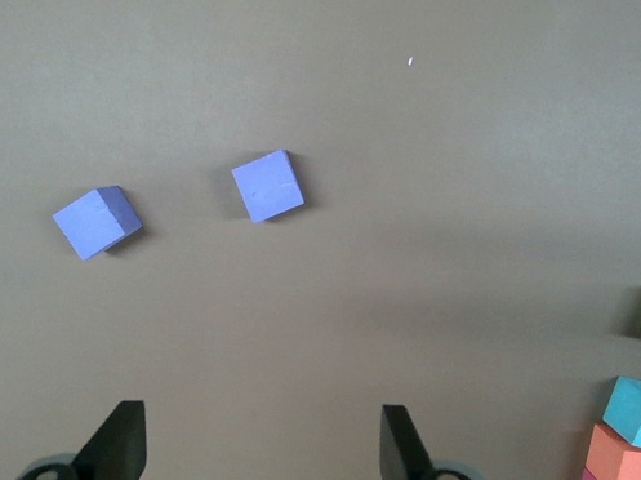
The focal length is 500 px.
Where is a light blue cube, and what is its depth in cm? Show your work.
Location: (97, 221)
Opposite edges: (69, 238), (128, 201)
Span in pixels = √((128 − 69)² + (238 − 201)²) = 70 px
Real span ≈ 7.7 cm
Distance from the camera = focal length × real span / span in pixels = 500 × 7.7 / 70 = 55.0 cm
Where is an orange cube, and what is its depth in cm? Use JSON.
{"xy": [632, 472], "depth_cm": 58.3}
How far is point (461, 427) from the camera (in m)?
0.640
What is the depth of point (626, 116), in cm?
56.6
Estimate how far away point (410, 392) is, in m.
0.632
